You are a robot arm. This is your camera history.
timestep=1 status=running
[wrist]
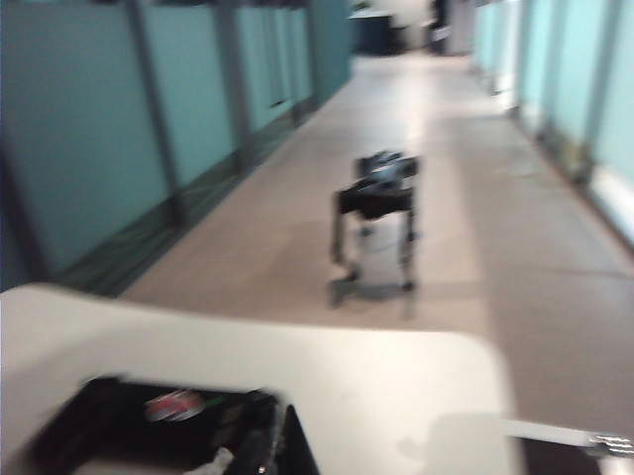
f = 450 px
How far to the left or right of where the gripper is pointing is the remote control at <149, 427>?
left 15.8 centimeters
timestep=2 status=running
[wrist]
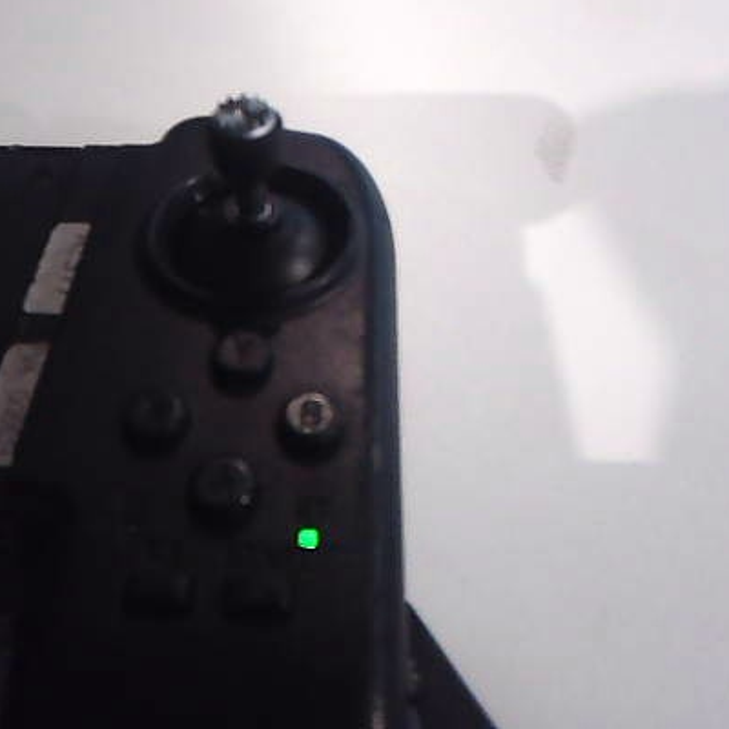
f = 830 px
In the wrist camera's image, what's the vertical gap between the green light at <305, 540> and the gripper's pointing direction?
up 1.4 centimeters
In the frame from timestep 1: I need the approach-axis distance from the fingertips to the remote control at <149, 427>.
20.2 centimeters
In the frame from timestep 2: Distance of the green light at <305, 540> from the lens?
8.7 centimeters
